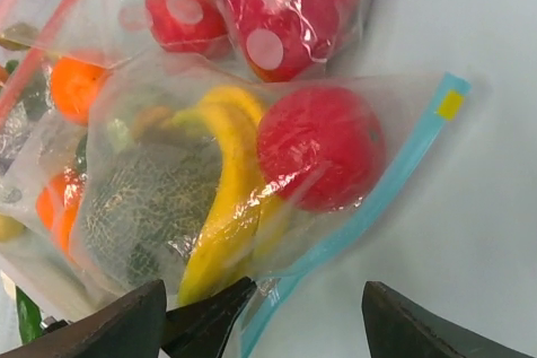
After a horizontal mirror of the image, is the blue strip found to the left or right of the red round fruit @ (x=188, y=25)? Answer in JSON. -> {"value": "left"}
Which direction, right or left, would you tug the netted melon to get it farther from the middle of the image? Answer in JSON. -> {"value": "left"}
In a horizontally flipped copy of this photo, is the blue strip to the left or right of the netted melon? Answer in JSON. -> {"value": "left"}
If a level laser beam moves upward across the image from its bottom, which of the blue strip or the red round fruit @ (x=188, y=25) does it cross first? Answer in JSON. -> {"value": "the blue strip"}
